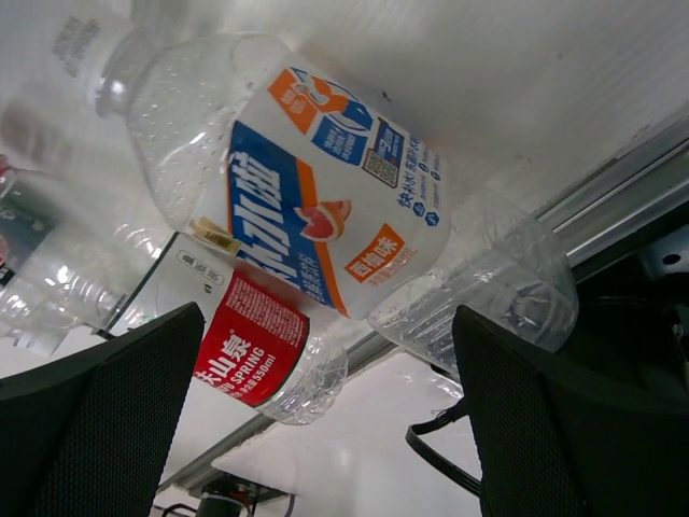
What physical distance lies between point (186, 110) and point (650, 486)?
0.136 metres

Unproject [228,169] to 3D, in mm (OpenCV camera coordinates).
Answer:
(-36, -29, 129)

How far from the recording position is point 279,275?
15.6 cm

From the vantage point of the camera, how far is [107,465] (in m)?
0.091

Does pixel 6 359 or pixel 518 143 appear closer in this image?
pixel 518 143

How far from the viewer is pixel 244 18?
0.150m

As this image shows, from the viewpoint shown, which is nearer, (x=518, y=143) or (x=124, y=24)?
(x=124, y=24)

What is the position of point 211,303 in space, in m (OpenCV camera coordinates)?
(-0.067, 0.019, 0.213)

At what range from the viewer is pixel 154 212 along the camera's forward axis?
0.232m

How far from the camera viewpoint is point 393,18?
141 mm

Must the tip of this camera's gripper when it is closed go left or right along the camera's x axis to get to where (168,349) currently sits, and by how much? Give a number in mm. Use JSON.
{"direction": "left", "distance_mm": 45}

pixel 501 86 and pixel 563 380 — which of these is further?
pixel 501 86

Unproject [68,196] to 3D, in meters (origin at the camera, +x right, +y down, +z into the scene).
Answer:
(-0.157, -0.039, 0.236)

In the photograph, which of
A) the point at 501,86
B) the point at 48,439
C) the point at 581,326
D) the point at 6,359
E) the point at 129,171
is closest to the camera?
the point at 48,439

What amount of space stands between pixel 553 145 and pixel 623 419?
0.434ft

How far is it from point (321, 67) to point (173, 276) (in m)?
0.120

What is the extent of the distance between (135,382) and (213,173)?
6.4cm

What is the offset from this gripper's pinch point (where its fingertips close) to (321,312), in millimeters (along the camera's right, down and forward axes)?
(-9, 14, 121)

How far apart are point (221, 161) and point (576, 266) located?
0.569 feet

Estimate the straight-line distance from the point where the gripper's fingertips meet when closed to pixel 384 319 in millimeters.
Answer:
26

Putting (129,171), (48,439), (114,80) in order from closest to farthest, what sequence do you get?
(48,439), (114,80), (129,171)

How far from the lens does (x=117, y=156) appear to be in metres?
0.208

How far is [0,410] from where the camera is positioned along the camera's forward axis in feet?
0.209

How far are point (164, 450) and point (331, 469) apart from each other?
0.399 metres

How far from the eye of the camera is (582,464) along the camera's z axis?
0.221 ft

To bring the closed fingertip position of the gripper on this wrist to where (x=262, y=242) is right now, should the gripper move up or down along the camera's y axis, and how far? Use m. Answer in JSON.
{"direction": "up", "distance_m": 0.024}

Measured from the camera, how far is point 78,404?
8.1cm
